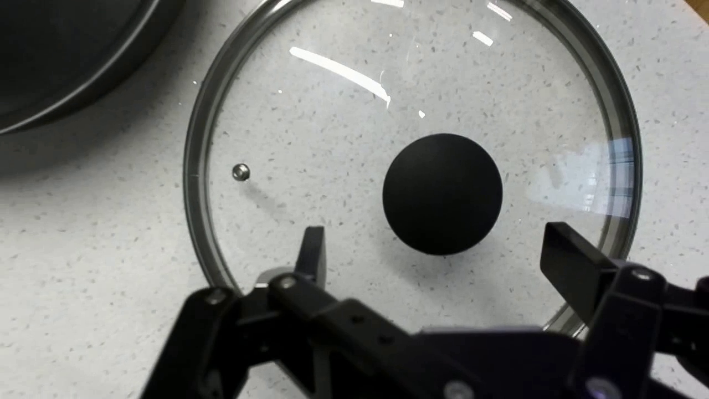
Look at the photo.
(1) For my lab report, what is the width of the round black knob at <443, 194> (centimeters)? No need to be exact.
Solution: 6 cm.
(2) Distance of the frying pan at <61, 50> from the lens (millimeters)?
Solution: 231 mm.
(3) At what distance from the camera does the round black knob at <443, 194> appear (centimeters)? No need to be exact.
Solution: 19 cm.
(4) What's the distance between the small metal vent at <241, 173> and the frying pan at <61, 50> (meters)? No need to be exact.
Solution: 0.12 m.
